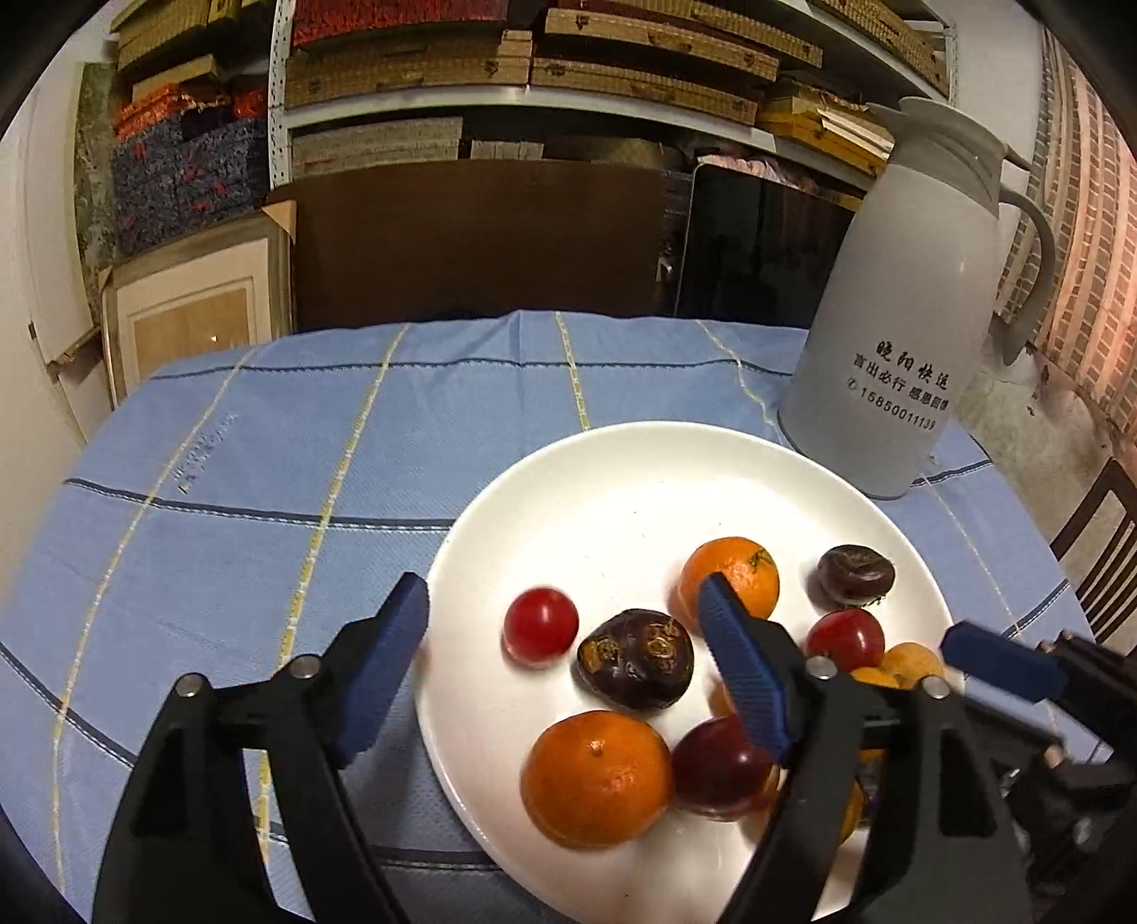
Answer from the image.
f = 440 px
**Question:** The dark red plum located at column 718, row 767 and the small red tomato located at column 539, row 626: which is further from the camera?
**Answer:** The small red tomato is deeper.

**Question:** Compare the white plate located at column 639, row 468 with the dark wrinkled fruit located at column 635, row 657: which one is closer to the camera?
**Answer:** It's the dark wrinkled fruit.

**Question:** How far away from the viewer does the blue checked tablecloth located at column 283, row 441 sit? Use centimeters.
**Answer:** It's roughly 26.2 cm from the lens.

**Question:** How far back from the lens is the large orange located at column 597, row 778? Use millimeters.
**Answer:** 100 mm, roughly.

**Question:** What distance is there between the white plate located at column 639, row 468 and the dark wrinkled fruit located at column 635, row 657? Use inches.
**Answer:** About 4.6 in apart.

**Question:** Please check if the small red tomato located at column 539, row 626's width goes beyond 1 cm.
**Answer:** Yes.

